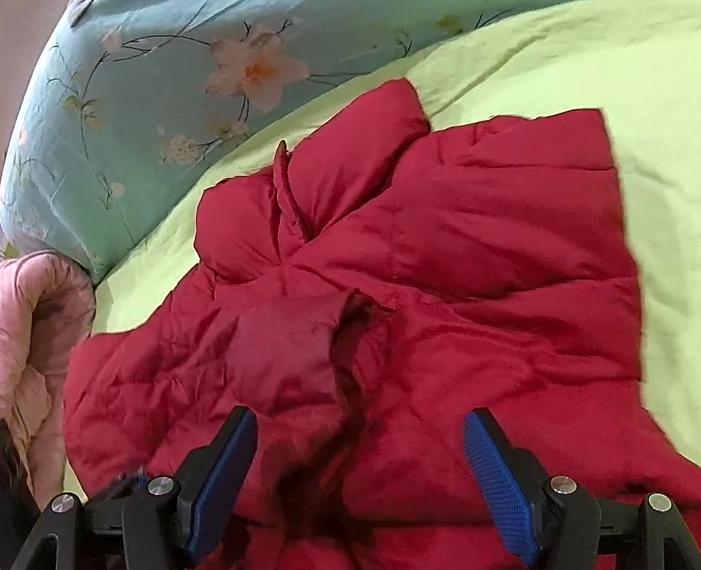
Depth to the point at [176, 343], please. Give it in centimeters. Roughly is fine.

22cm.

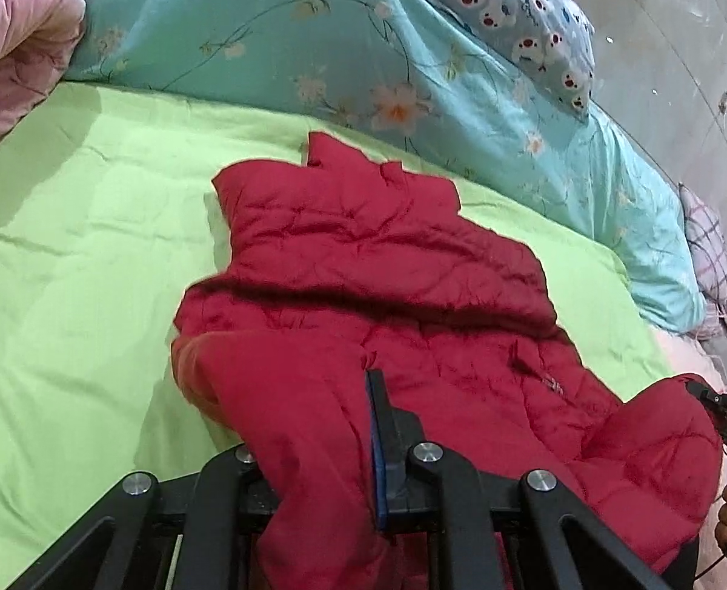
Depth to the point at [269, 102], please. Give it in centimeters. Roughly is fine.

53cm.

